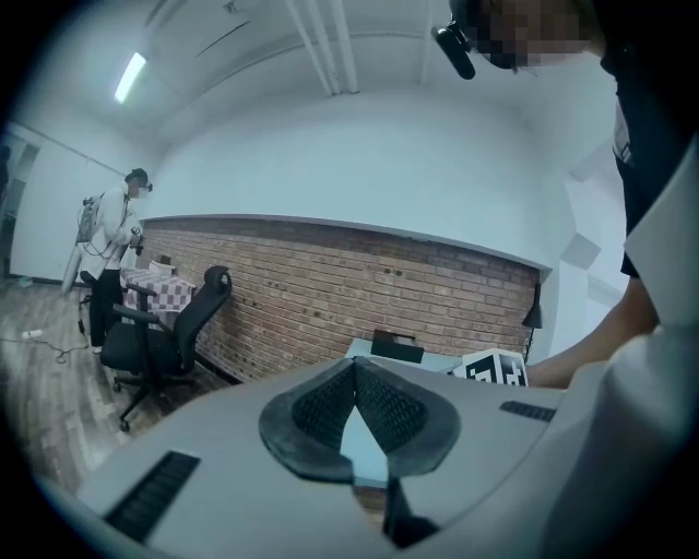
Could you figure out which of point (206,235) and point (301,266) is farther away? point (206,235)
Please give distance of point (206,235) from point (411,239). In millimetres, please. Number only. 1846
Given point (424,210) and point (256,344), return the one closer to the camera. point (424,210)
